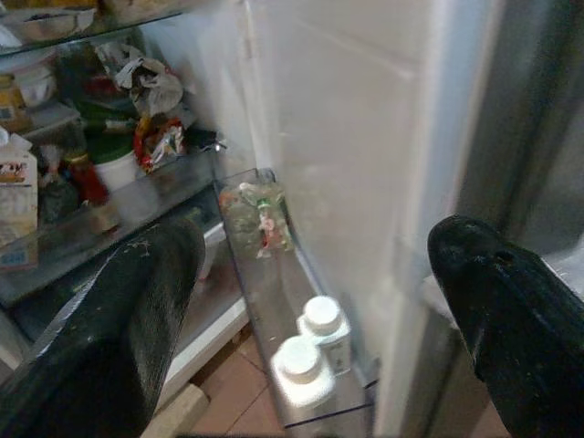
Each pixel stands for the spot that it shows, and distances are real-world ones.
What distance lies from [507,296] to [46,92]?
0.814m

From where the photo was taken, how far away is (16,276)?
1.902ft

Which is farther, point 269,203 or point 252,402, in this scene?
point 252,402

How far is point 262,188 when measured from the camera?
65.4cm

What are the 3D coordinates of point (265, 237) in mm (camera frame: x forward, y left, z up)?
(642, 50, -32)

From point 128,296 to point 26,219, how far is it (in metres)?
0.636

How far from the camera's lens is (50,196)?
58.7 cm

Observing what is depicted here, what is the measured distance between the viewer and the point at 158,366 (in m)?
0.073

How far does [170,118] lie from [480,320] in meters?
0.731

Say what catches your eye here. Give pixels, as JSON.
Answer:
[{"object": "clear bottom door shelf", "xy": [261, 274]}]

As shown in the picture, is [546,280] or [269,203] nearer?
[546,280]

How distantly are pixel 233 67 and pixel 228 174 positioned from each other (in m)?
0.241

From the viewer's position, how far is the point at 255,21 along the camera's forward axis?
0.537m

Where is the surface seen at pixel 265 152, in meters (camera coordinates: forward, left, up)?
(0.680, 0.053, 0.122)

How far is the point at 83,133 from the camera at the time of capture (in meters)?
0.636

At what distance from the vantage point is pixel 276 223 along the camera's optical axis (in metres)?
0.641

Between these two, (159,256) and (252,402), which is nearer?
(159,256)

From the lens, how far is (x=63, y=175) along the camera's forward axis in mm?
609
